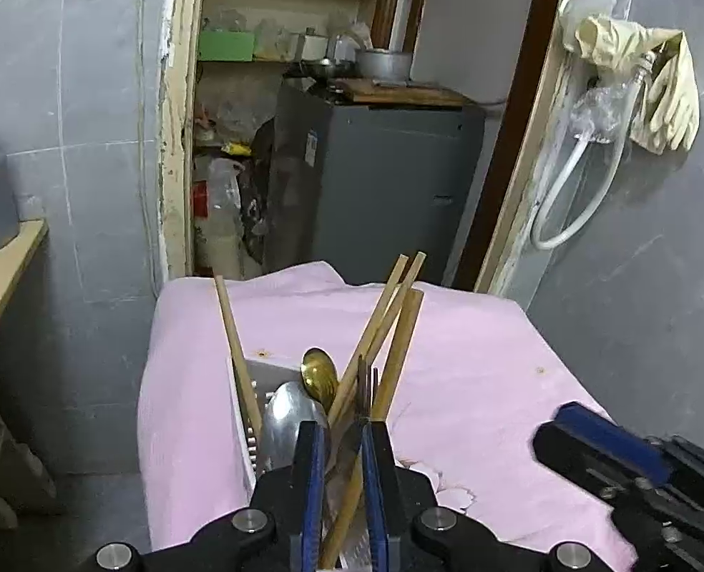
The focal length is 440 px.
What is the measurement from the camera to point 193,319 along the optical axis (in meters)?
0.440

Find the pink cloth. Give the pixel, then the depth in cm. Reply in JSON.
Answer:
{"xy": [478, 354], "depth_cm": 50.2}

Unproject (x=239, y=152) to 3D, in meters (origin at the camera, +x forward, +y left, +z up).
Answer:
(1.767, 0.471, 0.571)

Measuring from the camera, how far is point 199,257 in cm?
166.3

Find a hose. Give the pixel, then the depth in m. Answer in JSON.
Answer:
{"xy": [635, 90], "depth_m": 0.607}

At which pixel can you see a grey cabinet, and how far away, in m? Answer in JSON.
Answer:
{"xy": [385, 183], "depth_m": 1.184}

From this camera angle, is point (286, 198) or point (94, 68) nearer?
point (94, 68)

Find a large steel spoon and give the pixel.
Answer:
(288,433)

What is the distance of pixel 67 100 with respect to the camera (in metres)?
0.515

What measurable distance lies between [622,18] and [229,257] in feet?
5.108

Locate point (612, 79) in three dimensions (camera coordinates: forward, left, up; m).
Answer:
(0.638, -0.474, 0.388)

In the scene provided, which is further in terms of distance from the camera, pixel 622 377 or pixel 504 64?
pixel 504 64

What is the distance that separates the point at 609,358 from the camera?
0.819 m

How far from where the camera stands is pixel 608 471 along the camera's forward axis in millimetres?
131

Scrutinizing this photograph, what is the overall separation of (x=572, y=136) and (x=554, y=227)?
24.4 centimetres

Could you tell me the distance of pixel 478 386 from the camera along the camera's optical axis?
0.458 metres

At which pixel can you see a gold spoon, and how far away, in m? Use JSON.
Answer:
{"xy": [320, 372], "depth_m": 0.235}

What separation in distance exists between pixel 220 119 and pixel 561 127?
1425 millimetres

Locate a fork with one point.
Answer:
[367,390]

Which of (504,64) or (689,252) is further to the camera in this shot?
(504,64)

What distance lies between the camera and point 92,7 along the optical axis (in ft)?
1.484

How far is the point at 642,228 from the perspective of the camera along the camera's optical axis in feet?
2.396

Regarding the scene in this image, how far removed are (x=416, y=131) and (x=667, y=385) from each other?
34.25 inches
